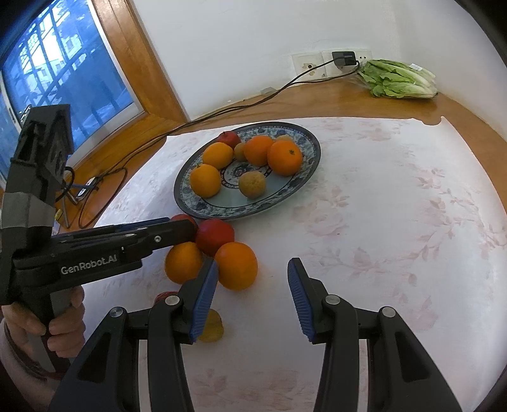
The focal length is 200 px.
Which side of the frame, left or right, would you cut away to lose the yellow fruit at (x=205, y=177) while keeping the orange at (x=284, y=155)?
left
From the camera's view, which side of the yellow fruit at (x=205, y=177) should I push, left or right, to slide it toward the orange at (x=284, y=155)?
left
